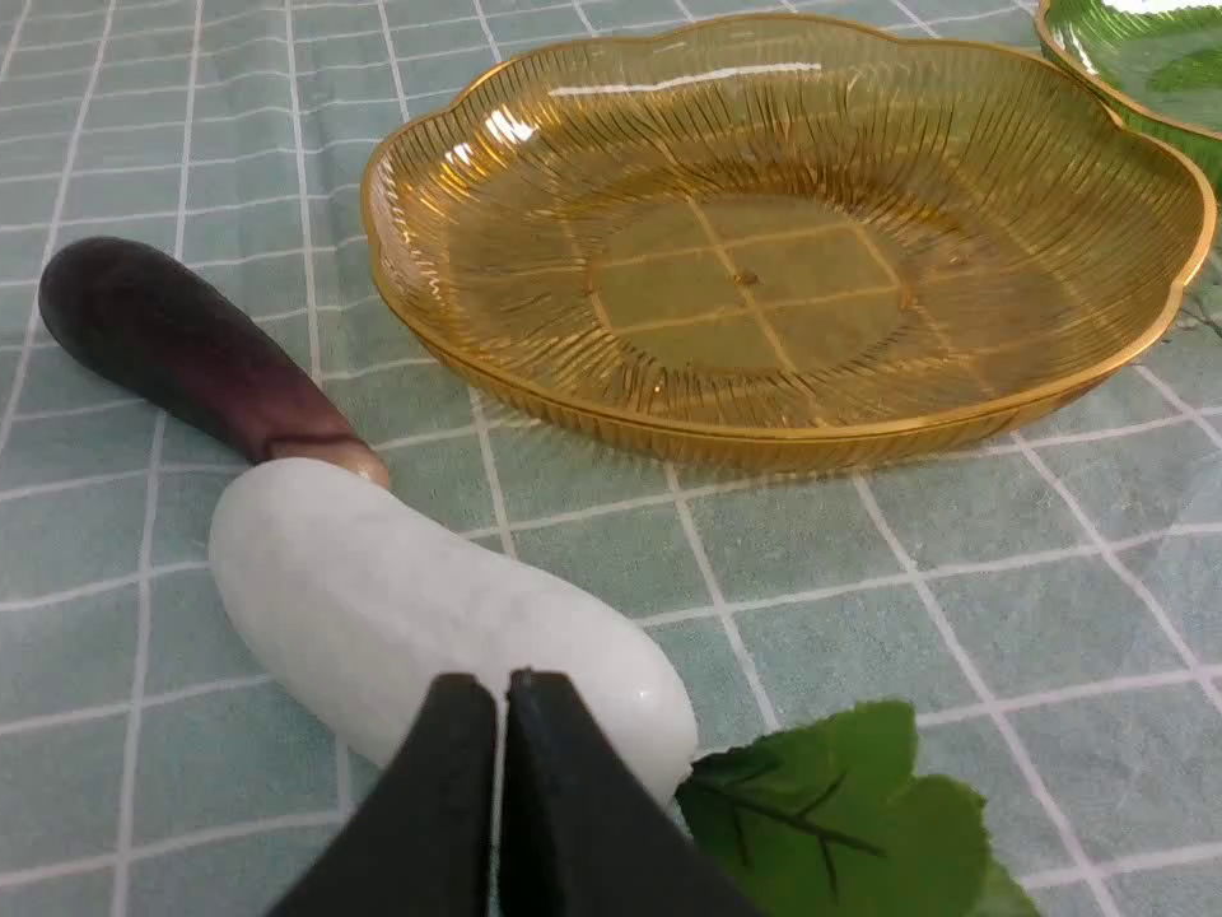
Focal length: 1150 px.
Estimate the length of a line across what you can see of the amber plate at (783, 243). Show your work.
True span ≈ 23.4 cm
Edge pixels: (363, 186), (1181, 297)
Span in pixels = √((1181 - 363)² + (297 - 186)²) = 825 px
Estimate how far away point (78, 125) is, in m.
0.514
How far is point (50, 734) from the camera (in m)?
0.268
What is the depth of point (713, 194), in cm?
42.3
